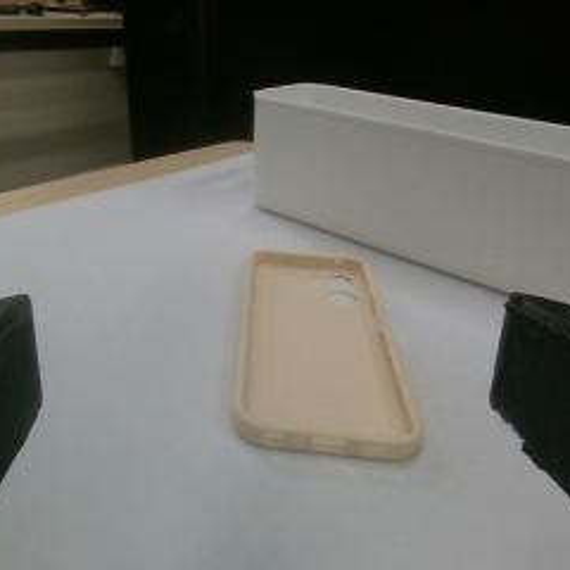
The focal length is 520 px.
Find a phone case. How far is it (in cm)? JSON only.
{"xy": [324, 402], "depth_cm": 24.2}
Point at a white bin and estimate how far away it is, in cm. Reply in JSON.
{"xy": [514, 200], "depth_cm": 30.4}
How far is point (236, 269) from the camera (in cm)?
35.1
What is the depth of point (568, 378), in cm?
7.5
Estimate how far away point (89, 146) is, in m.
1.75
